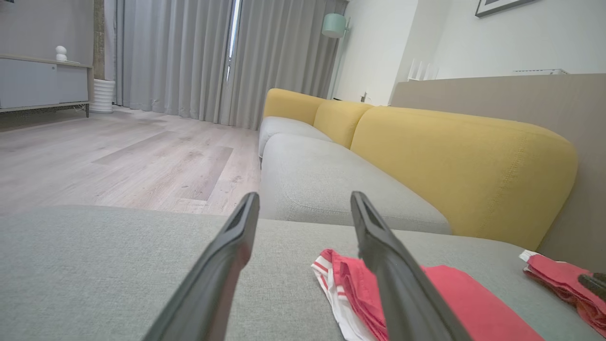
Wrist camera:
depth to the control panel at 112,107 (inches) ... not visible
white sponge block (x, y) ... white sponge block not found
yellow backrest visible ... Y
